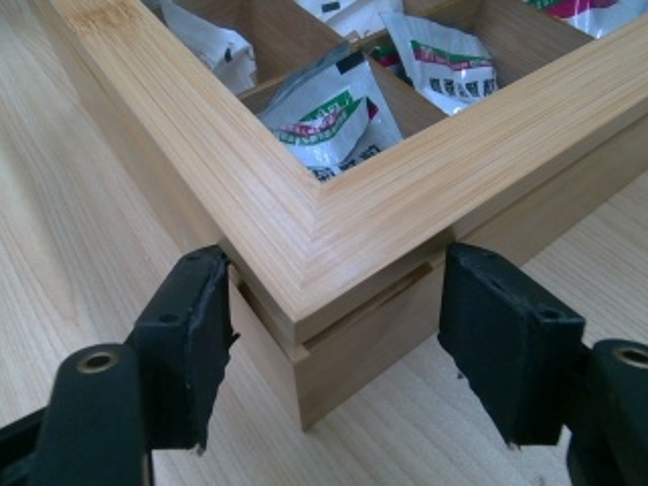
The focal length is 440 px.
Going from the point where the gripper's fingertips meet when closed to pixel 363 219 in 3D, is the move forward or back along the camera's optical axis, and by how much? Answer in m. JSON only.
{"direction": "back", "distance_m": 0.027}

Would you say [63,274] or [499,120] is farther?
[63,274]

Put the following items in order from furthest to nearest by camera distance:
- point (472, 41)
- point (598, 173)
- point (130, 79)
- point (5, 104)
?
point (5, 104)
point (472, 41)
point (598, 173)
point (130, 79)

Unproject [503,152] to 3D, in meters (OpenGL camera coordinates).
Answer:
(0.038, 0.019, -0.096)

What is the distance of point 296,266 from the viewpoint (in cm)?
8.0

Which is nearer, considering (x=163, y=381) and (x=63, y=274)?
(x=163, y=381)

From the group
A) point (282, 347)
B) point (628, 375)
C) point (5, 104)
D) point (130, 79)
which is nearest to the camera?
point (628, 375)

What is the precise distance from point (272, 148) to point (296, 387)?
0.05m

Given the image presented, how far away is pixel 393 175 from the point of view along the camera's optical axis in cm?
9.2

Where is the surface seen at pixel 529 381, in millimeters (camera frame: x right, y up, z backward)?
(33, -22, -72)

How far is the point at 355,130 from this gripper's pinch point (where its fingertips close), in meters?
0.05

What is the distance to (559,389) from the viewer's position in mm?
73

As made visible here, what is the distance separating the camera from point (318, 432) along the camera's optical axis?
0.16 m

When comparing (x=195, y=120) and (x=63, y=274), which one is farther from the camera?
(x=63, y=274)

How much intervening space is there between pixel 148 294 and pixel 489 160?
146 mm

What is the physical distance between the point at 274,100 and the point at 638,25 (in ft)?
0.37

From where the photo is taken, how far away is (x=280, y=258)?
81mm

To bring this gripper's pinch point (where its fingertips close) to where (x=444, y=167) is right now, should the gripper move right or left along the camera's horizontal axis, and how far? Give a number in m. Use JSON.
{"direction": "right", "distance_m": 0.023}

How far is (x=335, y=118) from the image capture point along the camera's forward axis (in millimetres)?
145

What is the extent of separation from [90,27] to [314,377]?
0.399ft

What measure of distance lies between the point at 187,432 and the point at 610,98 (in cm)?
11.8

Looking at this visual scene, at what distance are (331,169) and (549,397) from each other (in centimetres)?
8.9

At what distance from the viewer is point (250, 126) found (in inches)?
3.85

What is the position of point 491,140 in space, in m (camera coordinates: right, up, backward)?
(0.036, 0.022, -0.098)

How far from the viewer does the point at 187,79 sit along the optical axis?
0.362ft

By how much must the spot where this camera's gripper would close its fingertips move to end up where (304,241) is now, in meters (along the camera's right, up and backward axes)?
(-0.006, 0.007, 0.030)

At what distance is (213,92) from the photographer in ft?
0.35
